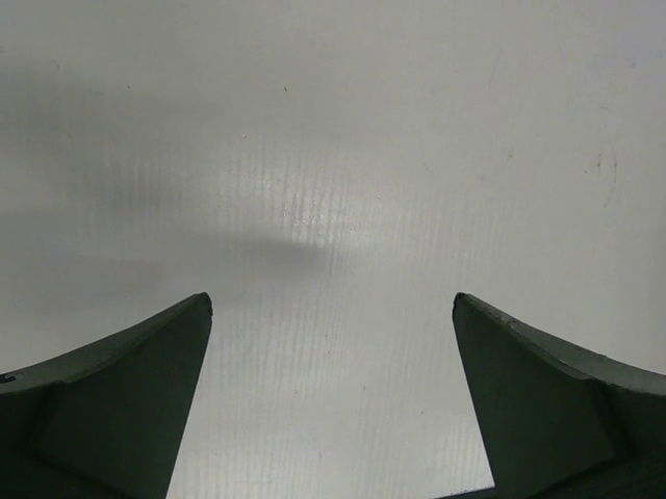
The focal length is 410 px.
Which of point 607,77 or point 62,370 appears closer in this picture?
point 62,370

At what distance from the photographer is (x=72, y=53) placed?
6.18 inches

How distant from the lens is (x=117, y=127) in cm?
16.6

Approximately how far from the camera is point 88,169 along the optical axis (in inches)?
6.51

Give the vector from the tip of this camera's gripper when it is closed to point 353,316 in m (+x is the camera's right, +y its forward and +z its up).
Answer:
(0.015, 0.070, -0.013)

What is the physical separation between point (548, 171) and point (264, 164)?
177 millimetres

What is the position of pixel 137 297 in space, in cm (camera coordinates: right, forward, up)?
(-8.5, 18.0, -1.7)

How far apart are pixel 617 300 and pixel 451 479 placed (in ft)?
0.584

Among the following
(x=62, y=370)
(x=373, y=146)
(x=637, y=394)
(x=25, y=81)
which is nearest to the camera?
(x=637, y=394)

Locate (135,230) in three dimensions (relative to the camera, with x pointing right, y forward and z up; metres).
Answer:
(-0.083, 0.175, 0.013)

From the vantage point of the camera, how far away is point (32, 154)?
15.8 centimetres

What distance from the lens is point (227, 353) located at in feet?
0.654

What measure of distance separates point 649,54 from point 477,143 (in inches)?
6.16

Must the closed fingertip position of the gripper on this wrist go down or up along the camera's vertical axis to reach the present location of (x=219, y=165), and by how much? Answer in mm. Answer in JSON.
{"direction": "up", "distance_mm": 60}

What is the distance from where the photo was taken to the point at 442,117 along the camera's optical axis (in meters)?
0.214

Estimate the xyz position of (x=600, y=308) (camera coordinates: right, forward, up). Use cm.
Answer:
(19.8, 28.8, -3.4)

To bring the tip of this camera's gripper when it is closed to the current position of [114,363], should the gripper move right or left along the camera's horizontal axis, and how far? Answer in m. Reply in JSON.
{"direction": "left", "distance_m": 0.044}

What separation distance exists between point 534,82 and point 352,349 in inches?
7.37

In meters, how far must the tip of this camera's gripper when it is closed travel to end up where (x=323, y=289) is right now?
0.061

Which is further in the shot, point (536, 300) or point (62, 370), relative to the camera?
point (536, 300)

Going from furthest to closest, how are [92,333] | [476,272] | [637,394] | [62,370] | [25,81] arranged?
1. [476,272]
2. [92,333]
3. [25,81]
4. [62,370]
5. [637,394]

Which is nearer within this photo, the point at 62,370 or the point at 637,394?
the point at 637,394

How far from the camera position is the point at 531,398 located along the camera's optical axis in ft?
0.295

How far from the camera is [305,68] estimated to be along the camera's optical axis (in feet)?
0.618

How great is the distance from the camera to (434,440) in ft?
0.833

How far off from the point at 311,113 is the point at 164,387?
13.8 cm

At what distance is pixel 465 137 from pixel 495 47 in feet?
0.172
